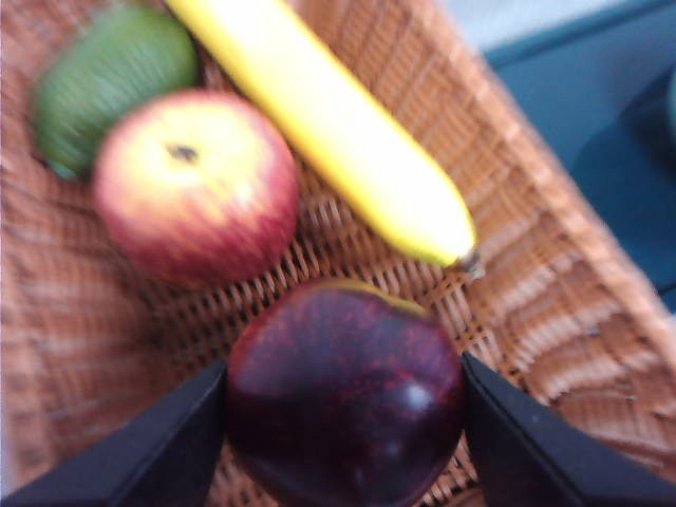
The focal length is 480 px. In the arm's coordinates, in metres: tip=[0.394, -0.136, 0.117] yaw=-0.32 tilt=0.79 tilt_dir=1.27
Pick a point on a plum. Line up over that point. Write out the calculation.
Plum: at (343, 396)
Spot straight below the gripper: (349, 369)
Gap right in the picture ≈ -0.001 m
Gap up in the picture ≈ -0.011 m
Picture right, in the arm's axes = (cos(yaw), sin(yaw)) = (cos(-0.32), sin(-0.32)) = (0.949, -0.315)
Picture up, in the arm's axes = (-sin(yaw), cos(yaw)) = (0.315, 0.949)
Move = gap right · picture right + gap up · picture up = -0.001 · (0.949, -0.315) + (-0.011) · (0.315, 0.949) = (-0.004, -0.010) m
Target = tip + move = (0.394, -0.136) + (-0.004, -0.010) = (0.390, -0.146) m
Distance to move = √((-0.004)² + (-0.010)²) = 0.011 m
Lined up before the move (within 0.02 m)? 0.011 < 0.02, so yes
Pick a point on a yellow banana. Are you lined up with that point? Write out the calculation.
Yellow banana: at (338, 138)
Spot straight below the gripper: (349, 369)
Gap right in the picture ≈ -0.004 m
Gap up in the picture ≈ 0.099 m
Picture right, in the arm's axes = (cos(yaw), sin(yaw)) = (cos(-0.32), sin(-0.32)) = (0.949, -0.315)
Picture up, in the arm's axes = (-sin(yaw), cos(yaw)) = (0.315, 0.949)
Move = gap right · picture right + gap up · picture up = -0.004 · (0.949, -0.315) + 0.099 · (0.315, 0.949) = (0.027, 0.095) m
Target = tip + move = (0.394, -0.136) + (0.027, 0.095) = (0.421, -0.041) m
Distance to move = √(0.027² + 0.095²) = 0.099 m
Lined up (within 0.02 m)? 0.099 ≥ 0.02, so no
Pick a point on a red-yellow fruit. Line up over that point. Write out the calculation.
Red-yellow fruit: at (195, 185)
Spot straight below the gripper: (349, 369)
Gap right in the picture ≈ -0.048 m
Gap up in the picture ≈ 0.060 m
Picture right, in the arm's axes = (cos(yaw), sin(yaw)) = (cos(-0.32), sin(-0.32)) = (0.949, -0.315)
Picture up, in the arm's axes = (-sin(yaw), cos(yaw)) = (0.315, 0.949)
Move = gap right · picture right + gap up · picture up = -0.048 · (0.949, -0.315) + 0.060 · (0.315, 0.949) = (-0.027, 0.072) m
Target = tip + move = (0.394, -0.136) + (-0.027, 0.072) = (0.367, -0.064) m
Distance to move = √((-0.027)² + 0.072²) = 0.077 m
Lined up before the move (within 0.02 m)? 0.077 ≥ 0.02, so no
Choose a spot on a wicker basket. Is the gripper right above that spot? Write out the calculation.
Wicker basket: at (528, 265)
Spot straight below the gripper: (349, 369)
Gap right in the picture ≈ 0.066 m
Gap up in the picture ≈ 0.047 m
Picture right, in the arm's axes = (cos(yaw), sin(yaw)) = (cos(-0.32), sin(-0.32)) = (0.949, -0.315)
Picture up, in the arm's axes = (-sin(yaw), cos(yaw)) = (0.315, 0.949)
Move = gap right · picture right + gap up · picture up = 0.066 · (0.949, -0.315) + 0.047 · (0.315, 0.949) = (0.077, 0.024) m
Target = tip + move = (0.394, -0.136) + (0.077, 0.024) = (0.471, -0.112) m
Distance to move = √(0.077² + 0.024²) = 0.081 m
Lined up (within 0.02 m)? 0.081 ≥ 0.02, so no
